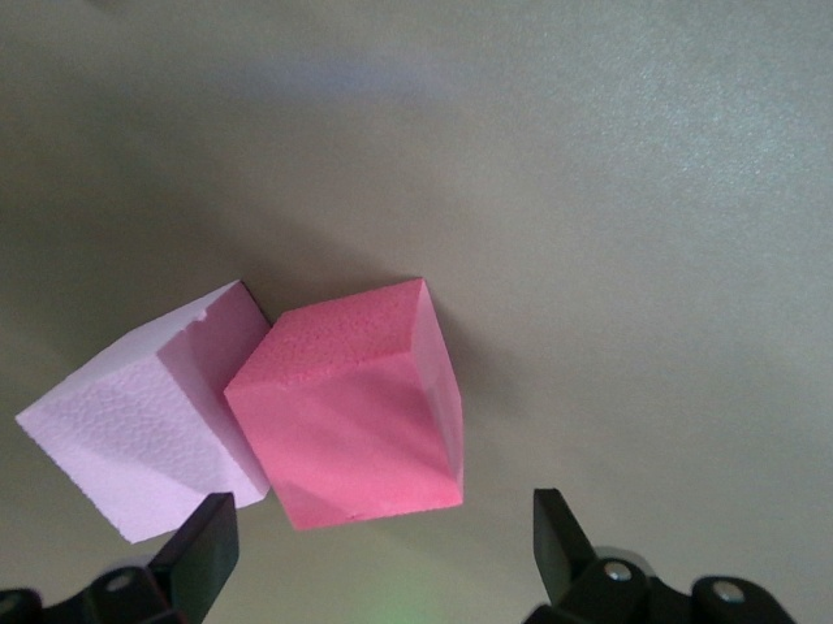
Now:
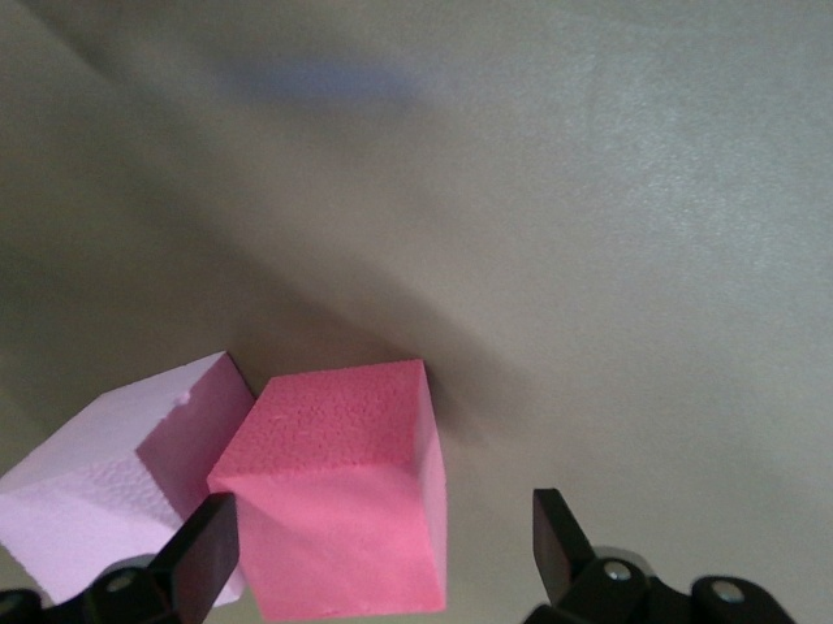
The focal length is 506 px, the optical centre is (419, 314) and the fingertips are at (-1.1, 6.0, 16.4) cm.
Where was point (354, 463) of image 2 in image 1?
[356, 362]
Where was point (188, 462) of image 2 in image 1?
[207, 371]
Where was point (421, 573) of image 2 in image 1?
[436, 469]
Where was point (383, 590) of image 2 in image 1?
[401, 490]
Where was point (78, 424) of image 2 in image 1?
[106, 352]
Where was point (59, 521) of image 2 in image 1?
[95, 428]
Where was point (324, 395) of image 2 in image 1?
[331, 317]
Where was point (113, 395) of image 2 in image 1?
[139, 329]
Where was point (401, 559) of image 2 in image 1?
[415, 457]
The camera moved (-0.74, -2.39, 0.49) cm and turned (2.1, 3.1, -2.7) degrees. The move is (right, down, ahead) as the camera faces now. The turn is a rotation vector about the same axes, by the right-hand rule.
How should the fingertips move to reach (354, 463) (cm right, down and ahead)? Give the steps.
Same point in image 1: (356, 362)
Lens distortion: small
Corrected for the turn = (356, 362) rotated by (-2.1, -3.1, 2.7) degrees = (325, 378)
Shift in y = 378 - 463 = -85 px
Pixels from centre = 378 - 314 = 64 px
Depth = (focal length * move down - pixels from centre * move ahead) / shift = (506 * (-2.39) - 64 * 0.49) / (-85) = (-1209.34 - 31.36) / (-85) = -1240.7 / (-85) = 14.6 cm
Right of the camera = (x - centre x) * depth / focal length = (354 - 419) * 14.6 / 506 = -1.9 cm
Down from the camera = (y - centre y) * depth / focal length = (463 - 314) * 14.6 / 506 = 4.3 cm
From the fingertips = (right, down, depth) - fingertips = (-1.9, 4.3, 14.6) - (-1.1, 6.0, 16.4) = (-0.8, -1.7, -1.8) cm
If I closed now, would that point be between the fingertips? no
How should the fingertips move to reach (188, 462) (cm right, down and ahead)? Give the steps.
Same point in image 1: (207, 371)
Lens distortion: small
Corrected for the turn = (207, 371) rotated by (-2.1, -3.1, 2.7) degrees = (170, 380)
Shift in y = 380 - 462 = -82 px
Pixels from centre = 380 - 314 = 66 px
Depth = (focal length * move down - pixels from centre * move ahead) / shift = (506 * (-2.39) - 66 * 0.49) / (-82) = (-1209.34 - 32.34) / (-82) = -1241.68 / (-82) = 15.1 cm
Right of the camera = (x - centre x) * depth / focal length = (188 - 419) * 15.1 / 506 = -6.9 cm
Down from the camera = (y - centre y) * depth / focal length = (462 - 314) * 15.1 / 506 = 4.4 cm
From the fingertips = (right, down, depth) - fingertips = (-6.9, 4.4, 15.1) - (-1.1, 6.0, 16.4) = (-5.8, -1.6, -1.3) cm
If I closed now, would that point be between the fingertips? no
